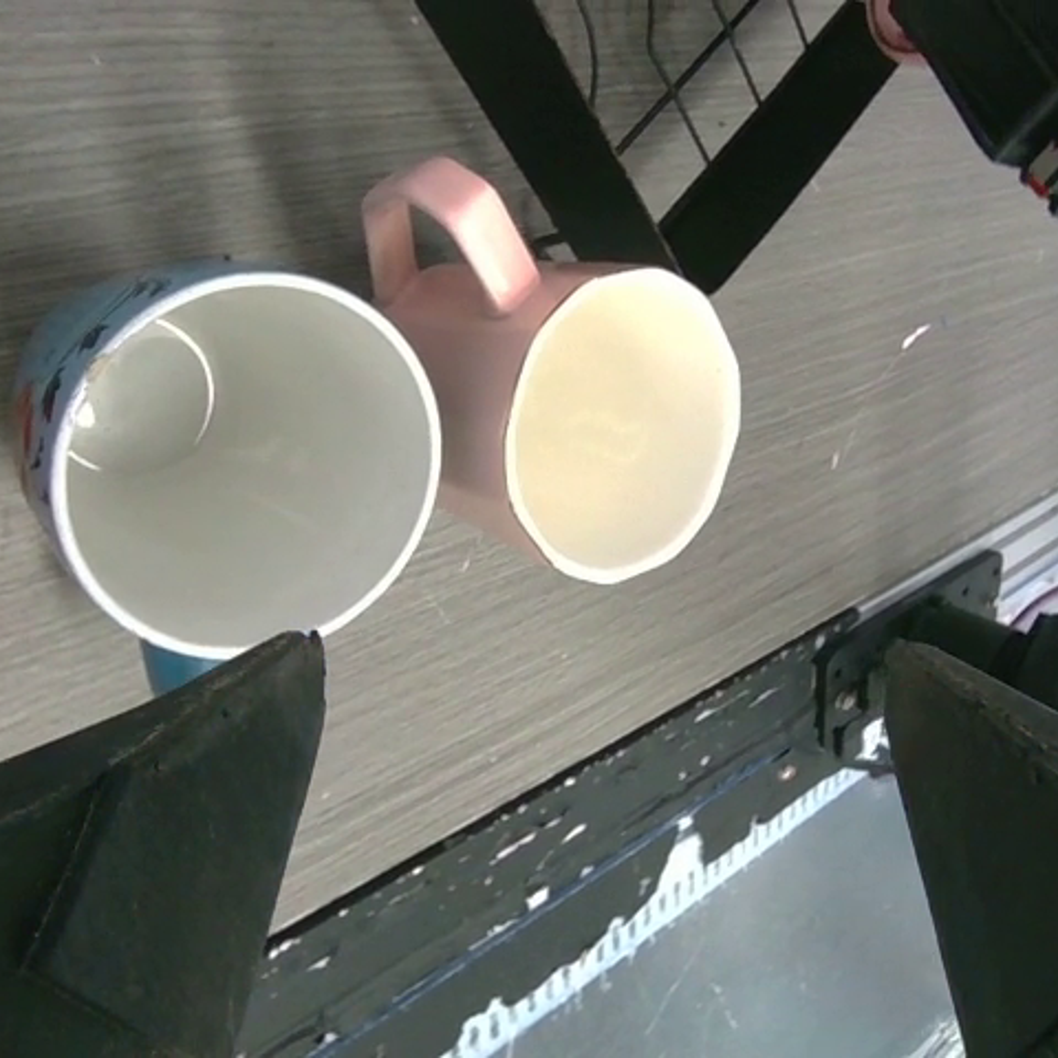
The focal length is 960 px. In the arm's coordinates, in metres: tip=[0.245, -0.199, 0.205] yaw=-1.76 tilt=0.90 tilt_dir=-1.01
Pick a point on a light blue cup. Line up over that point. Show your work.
Light blue cup: pixel (223, 402)
Going straight down, the gripper lands at: (188, 458)
Gap right in the image ~ 0.014 m
Gap up in the image ~ 0.014 m
Image right, in the arm's axes = (cos(yaw), sin(yaw)) = (cos(-1.76), sin(-1.76)) = (-0.188, -0.982)
Image up, in the arm's axes = (-sin(yaw), cos(yaw)) = (0.982, -0.188)
Move = gap right * image right + gap up * image up = 0.014 * (-0.188, -0.982) + 0.014 * (0.982, -0.188) = (0.011, -0.016) m
New position = tip + move = (0.245, -0.199) + (0.011, -0.016) = (0.256, -0.215) m
Length of the move = sqrt(0.011**2 + (-0.016)**2) = 0.019 m
Lined up already (within 0.02 m)? 0.019 < 0.02, so yes
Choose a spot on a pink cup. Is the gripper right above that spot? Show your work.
Pink cup: pixel (574, 353)
Going straight down, the gripper lands at: (188, 458)
Gap right in the image ~ 0.083 m
Gap up in the image ~ 0.029 m
Image right, in the arm's axes = (cos(yaw), sin(yaw)) = (cos(-1.76), sin(-1.76)) = (-0.188, -0.982)
Image up, in the arm's axes = (-sin(yaw), cos(yaw)) = (0.982, -0.188)
Move = gap right * image right + gap up * image up = 0.083 * (-0.188, -0.982) + 0.029 * (0.982, -0.188) = (0.013, -0.087) m
New position = tip + move = (0.245, -0.199) + (0.013, -0.087) = (0.258, -0.286) m
Length of the move = sqrt(0.013**2 + (-0.087)**2) = 0.088 m
Lined up (within 0.02 m)? 0.088 >= 0.02, so no
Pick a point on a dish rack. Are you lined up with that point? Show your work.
Dish rack: pixel (807, 67)
Going straight down, the gripper lands at: (188, 458)
Gap right in the image ~ 0.242 m
Gap up in the image ~ 0.123 m
Image right, in the arm's axes = (cos(yaw), sin(yaw)) = (cos(-1.76), sin(-1.76)) = (-0.188, -0.982)
Image up, in the arm's axes = (-sin(yaw), cos(yaw)) = (0.982, -0.188)
Move = gap right * image right + gap up * image up = 0.242 * (-0.188, -0.982) + 0.123 * (0.982, -0.188) = (0.075, -0.261) m
New position = tip + move = (0.245, -0.199) + (0.075, -0.261) = (0.320, -0.460) m
Length of the move = sqrt(0.075**2 + (-0.261)**2) = 0.272 m
Lined up (within 0.02 m)? 0.272 >= 0.02, so no
